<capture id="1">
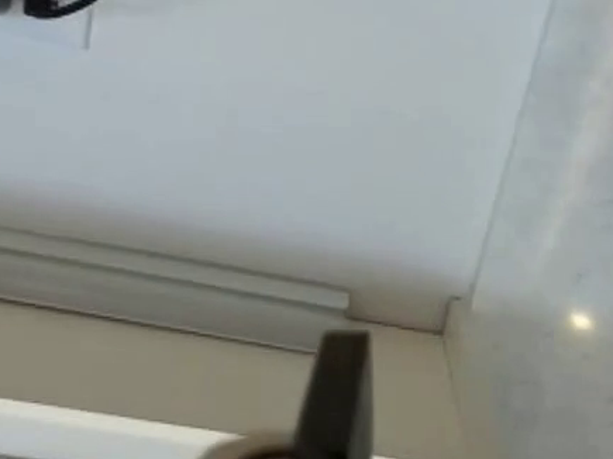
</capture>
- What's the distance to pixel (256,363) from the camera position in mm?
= 877
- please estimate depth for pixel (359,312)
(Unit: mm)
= 1011
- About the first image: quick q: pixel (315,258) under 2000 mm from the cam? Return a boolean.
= true
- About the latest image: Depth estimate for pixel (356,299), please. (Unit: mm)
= 1006
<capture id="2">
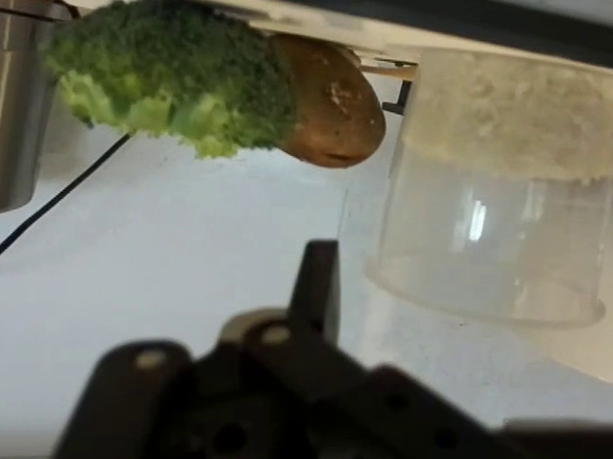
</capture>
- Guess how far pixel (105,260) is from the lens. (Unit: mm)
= 814
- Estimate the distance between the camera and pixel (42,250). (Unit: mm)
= 800
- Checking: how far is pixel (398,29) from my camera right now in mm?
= 147
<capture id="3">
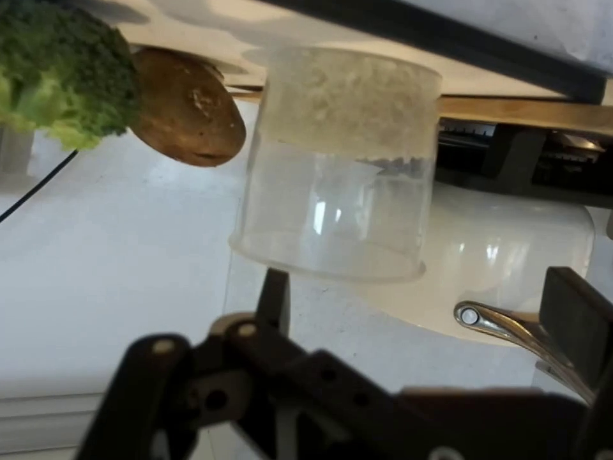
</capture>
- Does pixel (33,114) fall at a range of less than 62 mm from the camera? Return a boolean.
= false
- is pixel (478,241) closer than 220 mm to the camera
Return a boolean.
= false
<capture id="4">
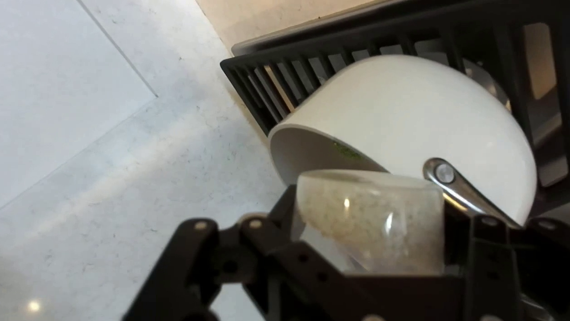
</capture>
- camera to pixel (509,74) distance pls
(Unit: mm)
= 218
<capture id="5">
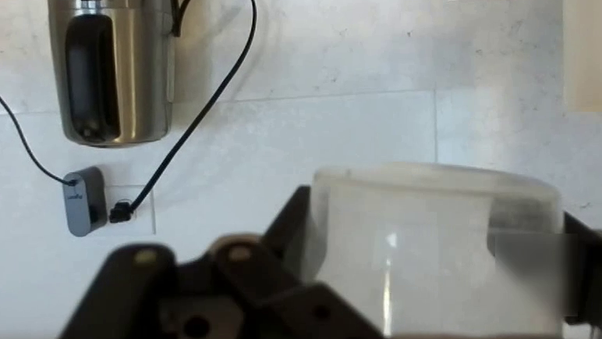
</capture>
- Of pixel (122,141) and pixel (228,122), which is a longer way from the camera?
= pixel (228,122)
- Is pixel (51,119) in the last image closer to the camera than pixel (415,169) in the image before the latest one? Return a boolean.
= false
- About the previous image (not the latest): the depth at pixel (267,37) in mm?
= 489
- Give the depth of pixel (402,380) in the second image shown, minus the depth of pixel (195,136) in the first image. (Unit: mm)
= -857
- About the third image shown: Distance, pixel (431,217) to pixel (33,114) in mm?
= 272
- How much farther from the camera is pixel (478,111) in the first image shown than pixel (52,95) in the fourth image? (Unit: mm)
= 422
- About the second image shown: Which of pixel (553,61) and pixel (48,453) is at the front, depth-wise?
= pixel (553,61)
